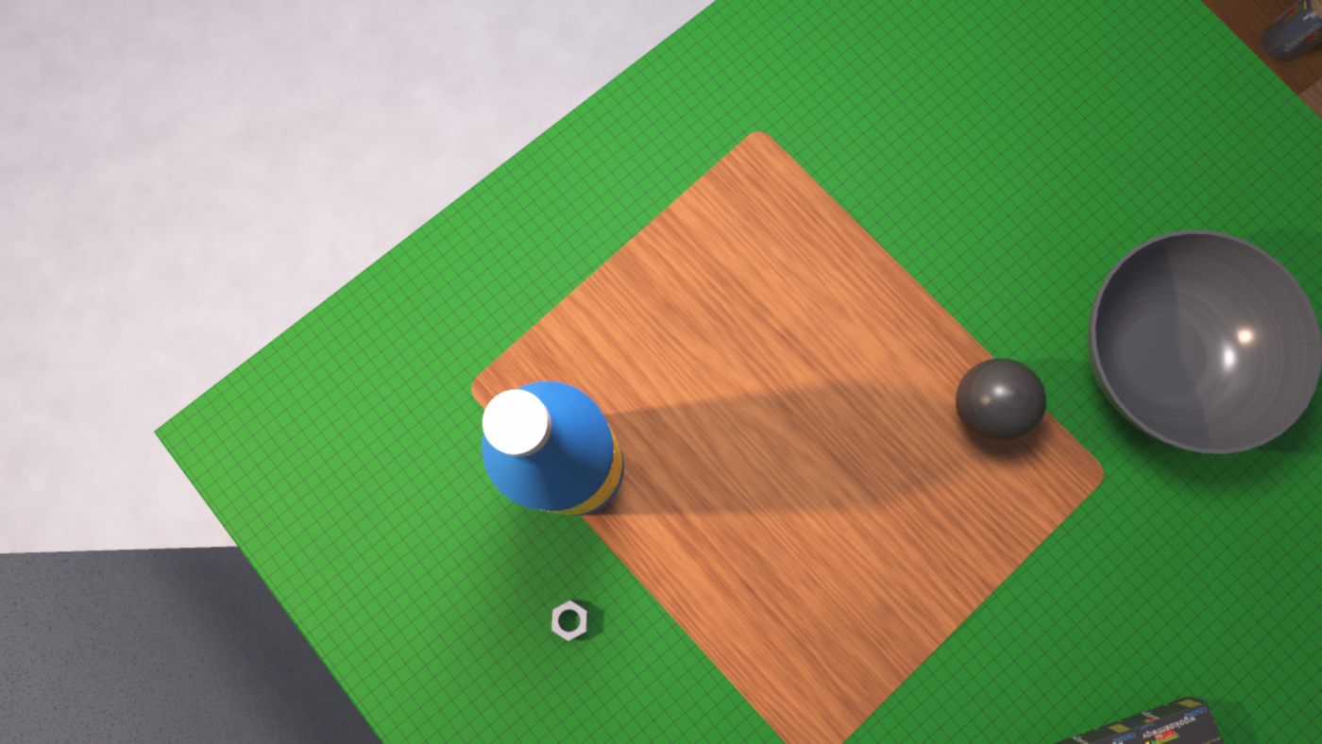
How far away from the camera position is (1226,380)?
73.1cm

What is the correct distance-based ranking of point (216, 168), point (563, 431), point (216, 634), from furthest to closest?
1. point (216, 168)
2. point (216, 634)
3. point (563, 431)

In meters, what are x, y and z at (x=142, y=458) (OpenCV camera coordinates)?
(-0.800, 0.133, 1.431)

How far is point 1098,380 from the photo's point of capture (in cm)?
68.8

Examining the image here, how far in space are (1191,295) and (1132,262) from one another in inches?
2.79

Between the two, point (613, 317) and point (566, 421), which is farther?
point (613, 317)

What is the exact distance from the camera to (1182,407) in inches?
28.77

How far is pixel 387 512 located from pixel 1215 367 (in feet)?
2.180

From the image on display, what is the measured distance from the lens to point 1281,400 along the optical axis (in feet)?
2.270

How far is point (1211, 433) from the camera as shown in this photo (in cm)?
70.3

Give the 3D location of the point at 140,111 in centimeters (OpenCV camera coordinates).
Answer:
(-85.8, -42.9, 152.9)

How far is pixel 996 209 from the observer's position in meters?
0.766

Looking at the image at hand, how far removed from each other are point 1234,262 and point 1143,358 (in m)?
0.096

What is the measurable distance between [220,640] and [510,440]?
703mm

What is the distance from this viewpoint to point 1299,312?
69.2 cm

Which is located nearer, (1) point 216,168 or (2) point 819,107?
(2) point 819,107

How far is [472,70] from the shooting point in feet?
5.046
